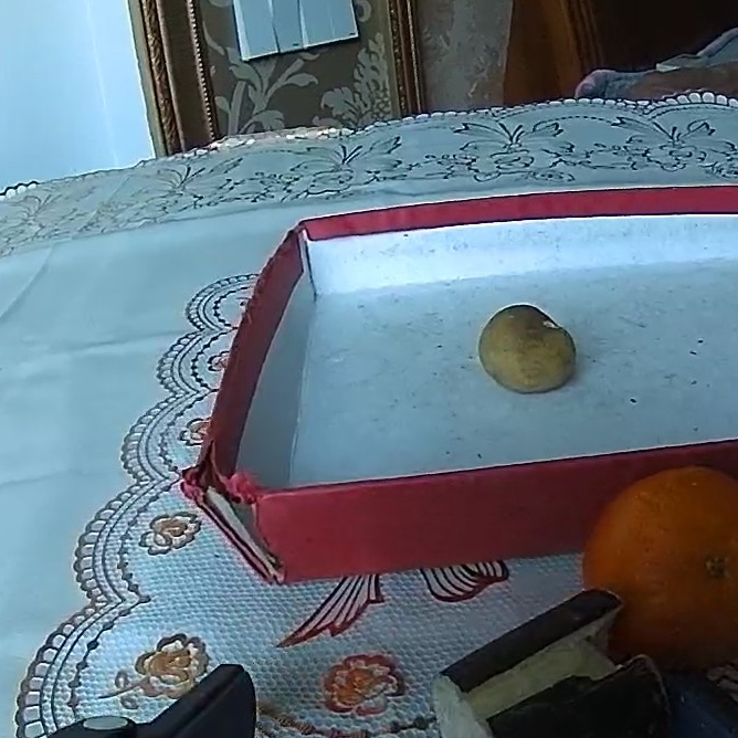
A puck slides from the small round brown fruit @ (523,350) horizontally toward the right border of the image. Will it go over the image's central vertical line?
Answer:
No
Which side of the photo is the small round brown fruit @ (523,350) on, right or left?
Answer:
Right
